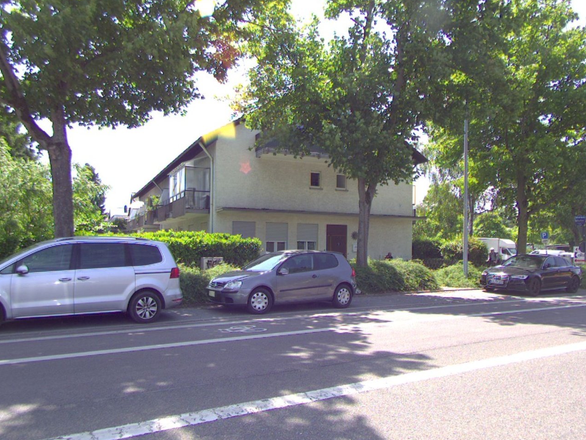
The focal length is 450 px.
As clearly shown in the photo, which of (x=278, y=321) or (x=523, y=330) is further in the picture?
(x=278, y=321)

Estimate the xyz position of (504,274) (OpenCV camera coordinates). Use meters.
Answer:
(7.69, 1.93, 17.14)

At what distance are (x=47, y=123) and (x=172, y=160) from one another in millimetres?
17306

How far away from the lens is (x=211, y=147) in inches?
879

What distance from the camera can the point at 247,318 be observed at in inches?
375

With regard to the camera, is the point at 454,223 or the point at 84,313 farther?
the point at 454,223

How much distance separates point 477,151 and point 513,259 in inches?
235

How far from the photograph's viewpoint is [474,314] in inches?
404

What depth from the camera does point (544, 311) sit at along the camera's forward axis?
11053mm

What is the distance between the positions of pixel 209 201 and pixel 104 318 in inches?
537

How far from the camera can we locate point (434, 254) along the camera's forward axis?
26850 mm

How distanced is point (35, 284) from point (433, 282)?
13.9m

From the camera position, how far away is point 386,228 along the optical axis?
26582mm

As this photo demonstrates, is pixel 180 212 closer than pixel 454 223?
Yes

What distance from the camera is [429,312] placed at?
424 inches

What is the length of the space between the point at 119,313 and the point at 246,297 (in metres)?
2.86

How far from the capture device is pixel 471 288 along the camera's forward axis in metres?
17.4

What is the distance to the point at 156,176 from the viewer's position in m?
36.5

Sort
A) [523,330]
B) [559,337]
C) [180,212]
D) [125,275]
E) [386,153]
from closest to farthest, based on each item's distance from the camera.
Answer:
[559,337]
[523,330]
[125,275]
[386,153]
[180,212]

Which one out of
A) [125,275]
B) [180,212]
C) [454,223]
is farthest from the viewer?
[454,223]

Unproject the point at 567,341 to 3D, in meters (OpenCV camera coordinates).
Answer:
(4.22, 1.81, 7.27)

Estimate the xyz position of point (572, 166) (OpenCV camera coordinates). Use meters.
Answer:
(13.44, -2.45, 23.15)

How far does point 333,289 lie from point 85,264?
625 cm
